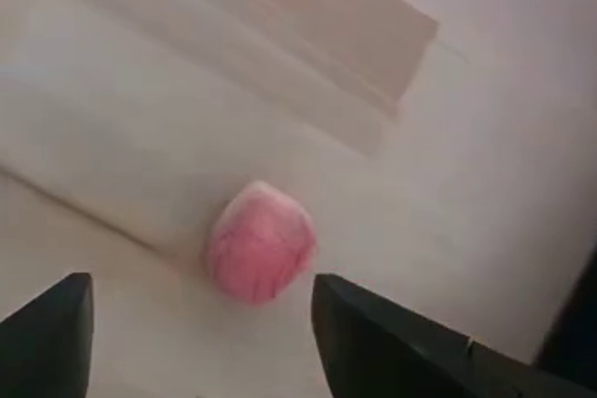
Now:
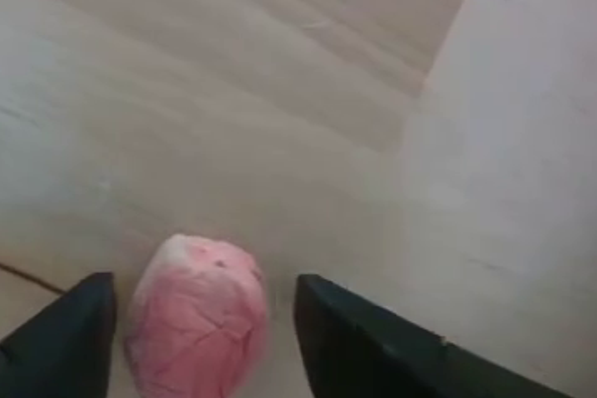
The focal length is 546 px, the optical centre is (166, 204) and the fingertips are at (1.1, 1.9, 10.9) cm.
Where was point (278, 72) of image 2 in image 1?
[301, 96]
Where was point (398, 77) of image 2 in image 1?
[382, 104]
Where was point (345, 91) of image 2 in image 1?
[346, 111]
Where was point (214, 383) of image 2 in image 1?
[271, 281]
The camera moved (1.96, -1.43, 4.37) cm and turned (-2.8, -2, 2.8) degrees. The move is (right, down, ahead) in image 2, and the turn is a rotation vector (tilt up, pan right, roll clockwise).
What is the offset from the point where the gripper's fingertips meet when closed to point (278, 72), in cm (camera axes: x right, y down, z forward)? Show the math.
Same point in image 1: (301, 96)
Lens distortion: small
Without the rotation = (301, 96) rotated by (2.8, 2, -2.8) degrees = (317, 60)
Disparity in x = 317 - 278 = 39 px
Pixels from centre = 317 - 166 = 151 px
Depth = (focal length · move right - pixels from centre · move ahead) / disparity = (546 · 1.96 - 151 · 4.37) / 39 = (1070.16 - 659.87) / 39 = 410.29 / 39 = 10.5 cm
Right of the camera = (x - centre x) · depth / focal length = (278 - 166) · 10.5 / 546 = 2.2 cm
Down from the camera = (y - centre y) · depth / focal length = (72 - 204) · 10.5 / 546 = -2.5 cm
From the fingertips = (right, down, depth) - fingertips = (2.2, -2.5, 10.5) - (1.1, 1.9, 10.9) = (1.1, -4.4, -0.4) cm
If I closed now, would that point be between the fingertips? no
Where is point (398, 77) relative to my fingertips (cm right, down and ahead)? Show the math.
Same point in image 1: (382, 104)
Lens distortion: small
Without the rotation = (382, 104) rotated by (2.8, 2, -2.8) degrees = (401, 63)
Disparity in y = 63 - 77 = -14 px
Pixels from centre = 63 - 204 = -141 px
Depth = (focal length · move down - pixels from centre · move ahead) / disparity = (546 · (-1.43) - (-141) · 4.37) / (-14) = (-780.78 - (-616.17)) / (-14) = -164.61 / (-14) = 11.8 cm
Right of the camera = (x - centre x) · depth / focal length = (398 - 166) · 11.8 / 546 = 5.0 cm
Down from the camera = (y - centre y) · depth / focal length = (77 - 204) · 11.8 / 546 = -2.7 cm
From the fingertips = (right, down, depth) - fingertips = (5.0, -2.7, 11.8) - (1.1, 1.9, 10.9) = (3.9, -4.6, 0.9) cm
If I closed now, would that point be between the fingertips? no
